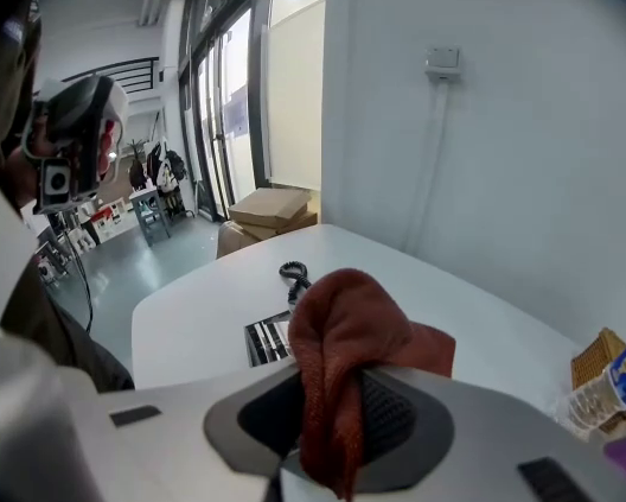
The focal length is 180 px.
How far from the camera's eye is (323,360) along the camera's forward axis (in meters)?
0.09

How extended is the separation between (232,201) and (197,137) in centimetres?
127.3

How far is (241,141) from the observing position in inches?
59.48

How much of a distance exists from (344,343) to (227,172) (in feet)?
7.33

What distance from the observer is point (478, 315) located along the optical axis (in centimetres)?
24.4

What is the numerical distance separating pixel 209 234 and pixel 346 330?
3027 mm

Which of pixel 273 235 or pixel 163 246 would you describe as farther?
pixel 163 246

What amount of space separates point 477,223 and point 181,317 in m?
0.69

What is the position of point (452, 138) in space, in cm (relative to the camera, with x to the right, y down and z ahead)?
(33.0, -28.6, 32.8)

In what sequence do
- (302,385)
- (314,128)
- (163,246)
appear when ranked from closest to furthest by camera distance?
(302,385) → (314,128) → (163,246)

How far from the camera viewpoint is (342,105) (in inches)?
18.86

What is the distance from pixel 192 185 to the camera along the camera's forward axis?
326.1 cm

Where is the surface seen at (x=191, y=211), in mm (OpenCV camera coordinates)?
(-2594, -876, 3452)

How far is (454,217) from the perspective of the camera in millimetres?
392

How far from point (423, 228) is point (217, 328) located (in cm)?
55.5

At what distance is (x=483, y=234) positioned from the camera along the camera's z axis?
13.64 inches

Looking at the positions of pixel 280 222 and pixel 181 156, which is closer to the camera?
pixel 280 222

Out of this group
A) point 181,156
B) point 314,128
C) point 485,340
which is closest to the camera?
point 485,340

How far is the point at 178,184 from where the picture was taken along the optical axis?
9.792 feet

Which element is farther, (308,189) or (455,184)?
(308,189)

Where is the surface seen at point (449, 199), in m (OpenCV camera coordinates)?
(0.354, -0.143, 0.387)

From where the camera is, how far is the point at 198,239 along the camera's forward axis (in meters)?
2.52

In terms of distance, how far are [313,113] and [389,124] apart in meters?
0.69
